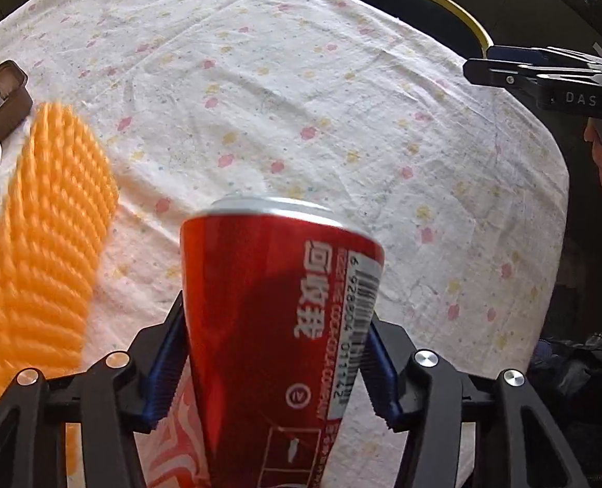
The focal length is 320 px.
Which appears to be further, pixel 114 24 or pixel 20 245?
pixel 114 24

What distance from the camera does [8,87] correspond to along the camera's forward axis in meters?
0.134

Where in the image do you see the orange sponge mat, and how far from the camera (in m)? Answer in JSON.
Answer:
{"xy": [46, 262], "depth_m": 0.081}

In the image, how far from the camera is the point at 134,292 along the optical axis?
13.1cm

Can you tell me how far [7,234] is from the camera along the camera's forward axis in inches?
2.52

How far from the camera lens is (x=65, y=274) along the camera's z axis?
93 millimetres

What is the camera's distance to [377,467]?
120mm

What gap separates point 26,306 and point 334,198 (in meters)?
0.142

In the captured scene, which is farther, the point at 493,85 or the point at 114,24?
the point at 114,24

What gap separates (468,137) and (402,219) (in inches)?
3.57

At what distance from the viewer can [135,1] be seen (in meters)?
0.203

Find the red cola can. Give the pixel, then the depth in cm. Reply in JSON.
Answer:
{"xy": [279, 360], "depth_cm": 7.0}

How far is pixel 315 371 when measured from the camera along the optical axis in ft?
0.236

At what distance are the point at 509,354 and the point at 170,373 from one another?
171mm

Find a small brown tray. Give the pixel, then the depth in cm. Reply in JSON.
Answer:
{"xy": [11, 97], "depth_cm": 12.9}

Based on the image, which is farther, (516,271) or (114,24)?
(114,24)

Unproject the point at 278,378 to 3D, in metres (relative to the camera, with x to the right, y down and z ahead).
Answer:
(-0.005, 0.032, 0.070)

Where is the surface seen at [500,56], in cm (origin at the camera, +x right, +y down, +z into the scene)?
(18.0, -15.6, 20.2)

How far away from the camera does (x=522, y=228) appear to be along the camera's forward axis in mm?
173

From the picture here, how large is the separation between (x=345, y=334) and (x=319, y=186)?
0.099m
